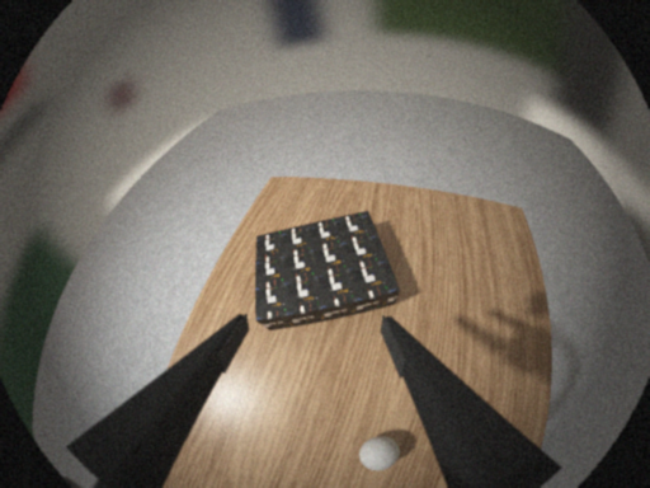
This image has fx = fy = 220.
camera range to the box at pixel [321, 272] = 356 mm.
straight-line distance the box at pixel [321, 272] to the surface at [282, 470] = 356 mm.
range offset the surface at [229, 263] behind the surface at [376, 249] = 110 mm.
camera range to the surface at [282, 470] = 210 mm.
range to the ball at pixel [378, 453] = 185 mm.
